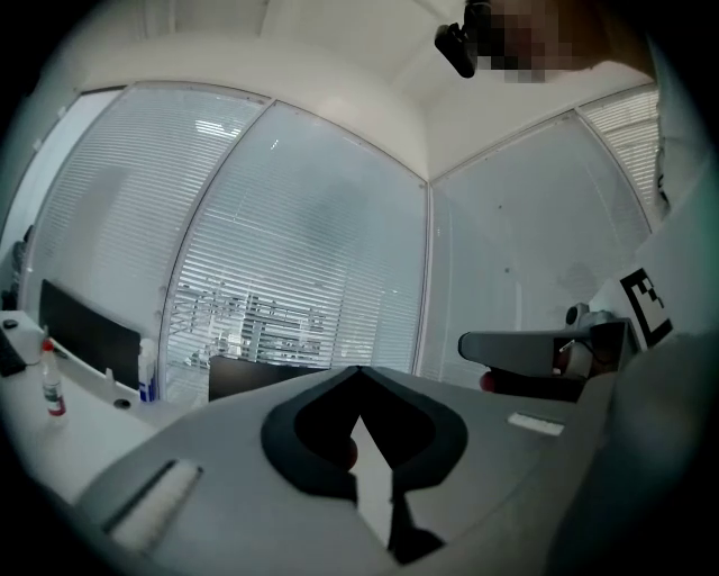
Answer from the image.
farther object (the spot at pixel (306, 297) | the spot at pixel (357, 246)): spot at pixel (357, 246)
farther object (the spot at pixel (253, 277) | the spot at pixel (366, 145)): spot at pixel (366, 145)
farther object (the spot at pixel (228, 381) | the spot at pixel (493, 324)): spot at pixel (493, 324)
the spot at pixel (252, 344) camera depth (mm): 540
the spot at pixel (253, 277) distance from the spot at pixel (357, 246) (mm): 473
